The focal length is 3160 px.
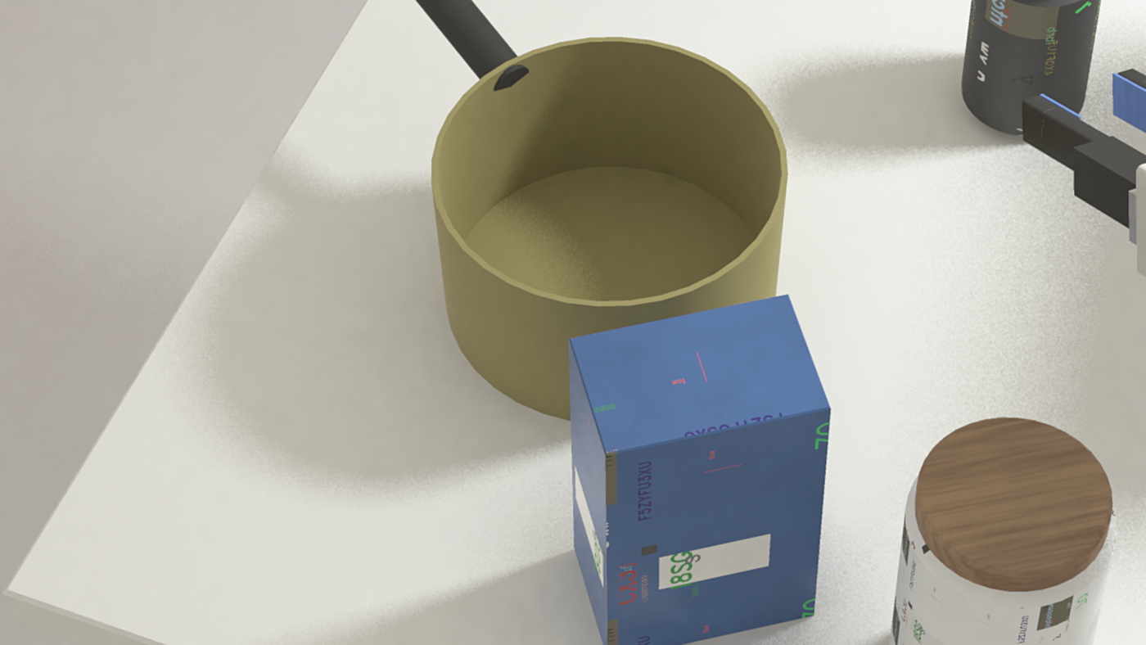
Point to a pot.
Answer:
(595, 196)

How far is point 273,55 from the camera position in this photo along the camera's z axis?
274.8 cm

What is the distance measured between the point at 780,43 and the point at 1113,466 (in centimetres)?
31.5

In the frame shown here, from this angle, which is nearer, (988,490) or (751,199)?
(988,490)

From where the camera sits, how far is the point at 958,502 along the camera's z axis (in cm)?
131.6

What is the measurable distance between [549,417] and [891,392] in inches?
6.56

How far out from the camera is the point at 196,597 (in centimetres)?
147.1

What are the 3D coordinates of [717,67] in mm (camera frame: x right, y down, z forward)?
(71, -124, 1544)

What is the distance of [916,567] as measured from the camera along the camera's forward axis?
1.33 meters

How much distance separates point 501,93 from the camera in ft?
5.11

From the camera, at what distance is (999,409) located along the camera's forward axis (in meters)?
1.53

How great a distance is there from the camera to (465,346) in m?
1.55

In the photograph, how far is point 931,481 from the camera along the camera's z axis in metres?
1.32

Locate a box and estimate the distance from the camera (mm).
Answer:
(698, 473), 1347 mm

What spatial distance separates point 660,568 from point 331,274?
0.931ft

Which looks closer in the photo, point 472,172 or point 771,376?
point 771,376

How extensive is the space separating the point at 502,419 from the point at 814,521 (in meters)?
0.20

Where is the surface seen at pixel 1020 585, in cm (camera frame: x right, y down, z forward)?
(18.4, 10.8, 130.0)

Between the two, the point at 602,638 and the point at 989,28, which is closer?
the point at 602,638
